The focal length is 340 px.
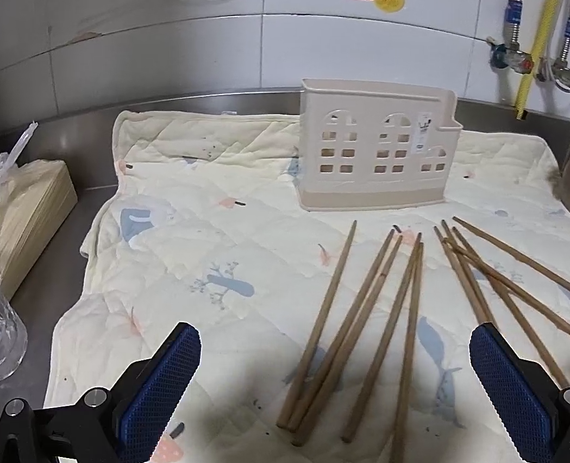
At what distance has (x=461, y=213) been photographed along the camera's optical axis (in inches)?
15.18

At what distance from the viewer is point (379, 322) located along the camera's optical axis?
0.258 meters

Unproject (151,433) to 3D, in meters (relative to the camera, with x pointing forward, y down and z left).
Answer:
(0.071, 0.052, 0.037)

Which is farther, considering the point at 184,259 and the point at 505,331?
the point at 184,259

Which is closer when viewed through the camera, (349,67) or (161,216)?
(161,216)

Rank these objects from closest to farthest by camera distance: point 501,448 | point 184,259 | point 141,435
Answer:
point 141,435, point 501,448, point 184,259

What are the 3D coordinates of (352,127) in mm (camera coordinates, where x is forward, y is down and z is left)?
(332, -108, -68)

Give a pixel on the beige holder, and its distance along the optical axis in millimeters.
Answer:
(379, 151), 350 millimeters

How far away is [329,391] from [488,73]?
0.541m

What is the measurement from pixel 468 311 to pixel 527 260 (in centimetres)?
12.3

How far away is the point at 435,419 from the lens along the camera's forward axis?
18.3 centimetres

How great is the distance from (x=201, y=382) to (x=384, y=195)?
289 mm

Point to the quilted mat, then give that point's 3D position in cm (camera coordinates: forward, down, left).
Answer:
(202,228), at (36.1, -0.3, 9.1)

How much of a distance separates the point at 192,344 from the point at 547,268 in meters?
0.378

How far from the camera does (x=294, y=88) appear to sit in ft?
1.446

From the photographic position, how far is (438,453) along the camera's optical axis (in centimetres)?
16.1

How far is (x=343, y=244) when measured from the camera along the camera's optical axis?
1.114 feet

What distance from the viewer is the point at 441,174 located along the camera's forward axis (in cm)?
38.5

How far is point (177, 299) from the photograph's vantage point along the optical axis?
0.916 feet
